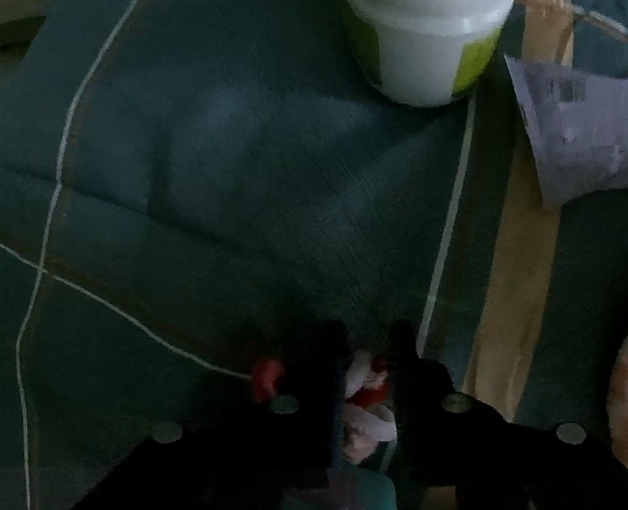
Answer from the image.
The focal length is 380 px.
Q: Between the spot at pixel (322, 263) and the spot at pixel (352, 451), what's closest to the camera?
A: the spot at pixel (352, 451)
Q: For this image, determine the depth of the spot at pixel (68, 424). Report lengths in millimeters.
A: approximately 157mm
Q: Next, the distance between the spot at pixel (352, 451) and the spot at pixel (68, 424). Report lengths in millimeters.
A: approximately 153mm
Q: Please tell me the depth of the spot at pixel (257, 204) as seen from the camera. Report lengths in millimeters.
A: approximately 150mm
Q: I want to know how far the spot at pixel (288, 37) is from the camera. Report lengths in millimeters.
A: approximately 155mm
